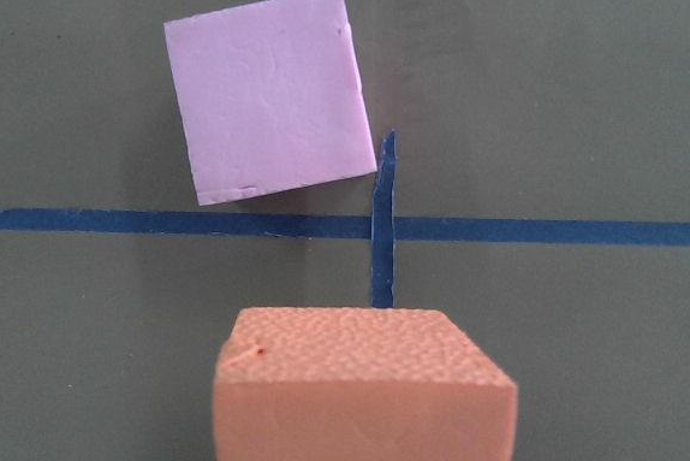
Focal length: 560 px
Prompt: Who's closer to the camera, the orange block seen at x=317, y=383 or the pink block seen at x=266, y=70?
Response: The orange block.

Prompt: Before the grasp: does the pink block seen at x=266, y=70 fit within a 4 inches grip aperture? Write 1 for yes and 0 for no.
Response: 1

Prompt: How much distance lies between the orange block seen at x=317, y=383 and the pink block seen at x=266, y=70, point to point? Round it.
Response: 4 inches.

